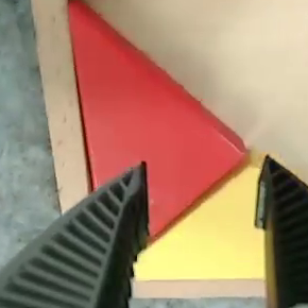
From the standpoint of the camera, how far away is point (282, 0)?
0.442 ft

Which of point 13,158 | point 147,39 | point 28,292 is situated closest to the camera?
point 28,292

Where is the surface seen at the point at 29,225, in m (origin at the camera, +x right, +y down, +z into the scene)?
(-0.045, 0.026, 0.184)

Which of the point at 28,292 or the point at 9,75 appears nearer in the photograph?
the point at 28,292

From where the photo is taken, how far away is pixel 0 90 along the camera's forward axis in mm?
158

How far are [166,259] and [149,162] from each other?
0.04m

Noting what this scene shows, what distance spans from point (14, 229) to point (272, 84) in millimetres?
108

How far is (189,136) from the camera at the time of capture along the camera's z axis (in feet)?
0.50

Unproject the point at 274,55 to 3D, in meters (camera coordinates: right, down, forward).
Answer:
(0.037, -0.030, 0.143)

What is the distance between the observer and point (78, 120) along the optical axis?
152 mm

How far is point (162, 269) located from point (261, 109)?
7.0 centimetres

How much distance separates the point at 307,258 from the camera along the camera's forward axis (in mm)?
91

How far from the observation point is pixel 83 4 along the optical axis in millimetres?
137

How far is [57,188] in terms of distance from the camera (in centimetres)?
17.5

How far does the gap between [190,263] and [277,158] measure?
5.1 centimetres

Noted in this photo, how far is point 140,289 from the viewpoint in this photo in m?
0.19

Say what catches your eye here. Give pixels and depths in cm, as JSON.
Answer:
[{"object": "red triangle", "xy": [132, 123], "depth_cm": 15.2}, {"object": "yellow triangle", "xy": [206, 243], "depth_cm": 17.4}]

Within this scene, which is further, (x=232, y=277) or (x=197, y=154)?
(x=232, y=277)
